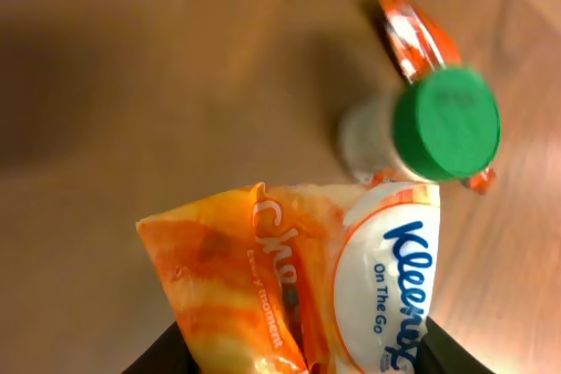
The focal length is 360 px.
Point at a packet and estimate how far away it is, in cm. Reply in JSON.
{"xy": [306, 259], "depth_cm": 7.0}
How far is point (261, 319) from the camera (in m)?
0.068
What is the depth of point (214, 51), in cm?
24.1
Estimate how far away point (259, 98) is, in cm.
25.1
